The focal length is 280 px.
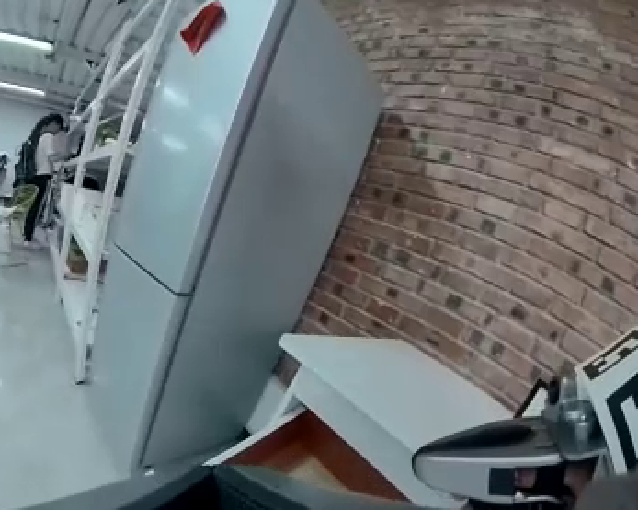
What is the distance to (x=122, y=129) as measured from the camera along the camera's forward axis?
31.76 inches

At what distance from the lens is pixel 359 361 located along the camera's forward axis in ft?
1.46

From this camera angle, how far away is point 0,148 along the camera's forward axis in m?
2.65

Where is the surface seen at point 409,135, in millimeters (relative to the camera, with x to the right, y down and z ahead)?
(324, -418, 1029)

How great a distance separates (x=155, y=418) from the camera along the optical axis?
0.59 metres

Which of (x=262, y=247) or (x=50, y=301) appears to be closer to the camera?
(x=262, y=247)

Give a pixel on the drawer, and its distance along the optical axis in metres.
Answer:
[313,448], 0.443 metres

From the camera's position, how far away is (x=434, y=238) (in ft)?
3.00

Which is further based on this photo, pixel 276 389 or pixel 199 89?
pixel 276 389

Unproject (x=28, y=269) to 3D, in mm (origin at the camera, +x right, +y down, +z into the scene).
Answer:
(-2429, -48, 1557)

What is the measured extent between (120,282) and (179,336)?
1.071ft

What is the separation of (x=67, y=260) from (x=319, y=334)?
1.92 metres

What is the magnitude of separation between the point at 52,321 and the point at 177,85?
4.947 feet

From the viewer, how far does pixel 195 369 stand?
666 millimetres

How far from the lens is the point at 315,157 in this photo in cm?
80.2

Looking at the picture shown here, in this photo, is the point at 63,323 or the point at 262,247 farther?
the point at 63,323

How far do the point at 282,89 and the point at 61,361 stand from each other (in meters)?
1.43

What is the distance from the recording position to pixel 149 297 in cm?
60.4
